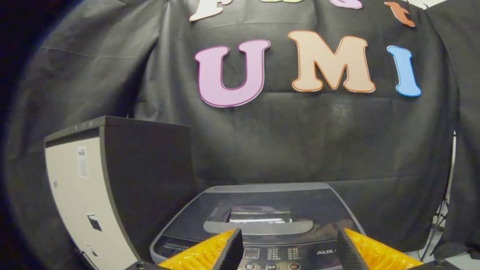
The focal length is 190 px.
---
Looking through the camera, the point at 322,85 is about 25.2 inches away.
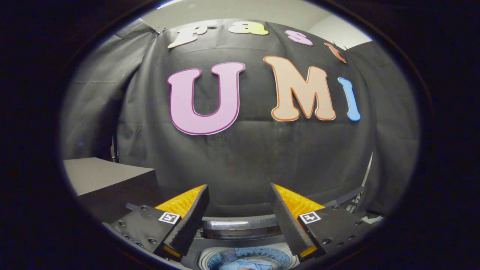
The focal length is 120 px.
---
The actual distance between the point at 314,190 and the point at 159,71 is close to 38.5 inches.
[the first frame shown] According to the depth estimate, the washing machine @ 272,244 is 10.2 inches from the camera.
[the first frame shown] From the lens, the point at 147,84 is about 32.3 inches away.
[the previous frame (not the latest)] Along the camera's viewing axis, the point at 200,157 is 30.8 inches out.
